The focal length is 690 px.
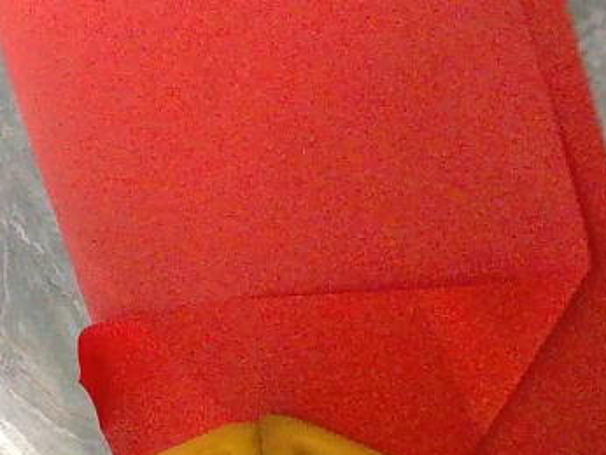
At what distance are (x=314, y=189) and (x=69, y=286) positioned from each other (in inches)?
3.13

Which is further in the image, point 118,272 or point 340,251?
point 118,272

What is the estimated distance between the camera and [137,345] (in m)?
0.115

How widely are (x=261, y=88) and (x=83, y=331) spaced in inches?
2.79

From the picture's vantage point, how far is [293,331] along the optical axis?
0.280 ft

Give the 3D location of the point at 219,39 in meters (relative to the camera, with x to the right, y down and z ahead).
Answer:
(-0.010, -0.022, 0.080)

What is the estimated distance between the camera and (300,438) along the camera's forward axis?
85mm

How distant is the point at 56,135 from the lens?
0.119m

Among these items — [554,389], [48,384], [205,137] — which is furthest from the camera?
[48,384]

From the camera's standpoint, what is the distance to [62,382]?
15.7 centimetres

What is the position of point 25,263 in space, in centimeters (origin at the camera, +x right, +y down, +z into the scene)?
(-6.3, 0.8, 15.2)

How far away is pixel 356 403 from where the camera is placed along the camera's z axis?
0.266 ft

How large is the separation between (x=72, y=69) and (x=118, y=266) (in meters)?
0.034

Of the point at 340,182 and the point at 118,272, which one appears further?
the point at 118,272

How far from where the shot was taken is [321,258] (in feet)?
0.257

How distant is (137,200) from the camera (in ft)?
0.344

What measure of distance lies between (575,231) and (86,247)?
92mm
